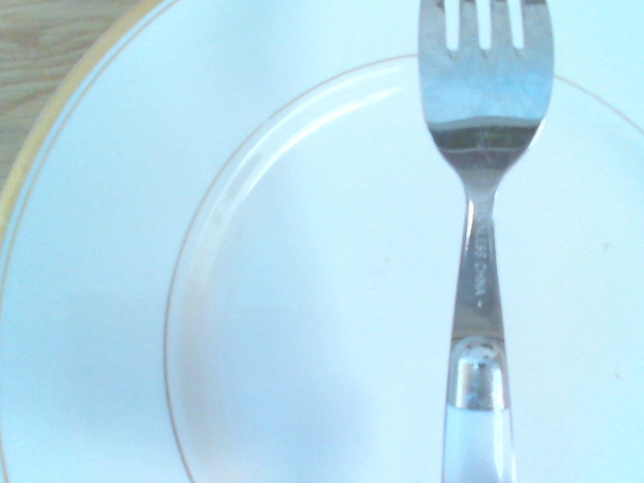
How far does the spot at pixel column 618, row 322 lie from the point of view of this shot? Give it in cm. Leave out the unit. 18.9
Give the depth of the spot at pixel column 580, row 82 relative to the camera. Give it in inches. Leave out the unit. 7.5
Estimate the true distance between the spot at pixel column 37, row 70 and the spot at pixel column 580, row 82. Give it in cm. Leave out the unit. 15.8
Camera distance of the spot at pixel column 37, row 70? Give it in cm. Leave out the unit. 17.2
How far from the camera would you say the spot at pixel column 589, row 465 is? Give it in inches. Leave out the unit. 7.2
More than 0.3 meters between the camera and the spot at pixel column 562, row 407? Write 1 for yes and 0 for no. 0
